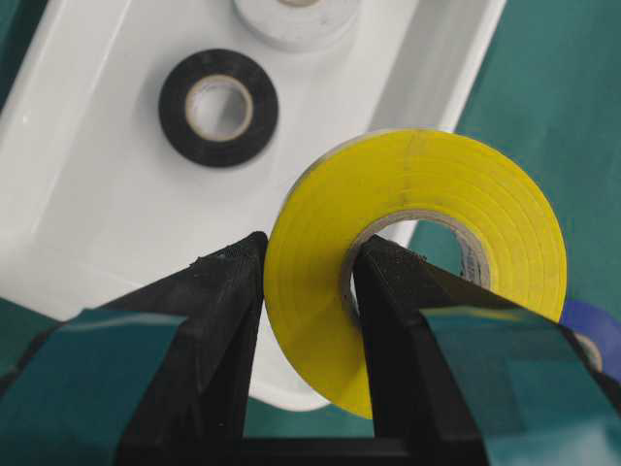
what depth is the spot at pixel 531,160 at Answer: Around 0.375 meters.
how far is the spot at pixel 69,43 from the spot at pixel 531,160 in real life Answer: Around 0.276 meters.
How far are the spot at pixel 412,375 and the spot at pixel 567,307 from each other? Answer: Around 0.305 meters.
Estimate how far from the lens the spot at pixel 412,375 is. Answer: Around 0.087 meters.
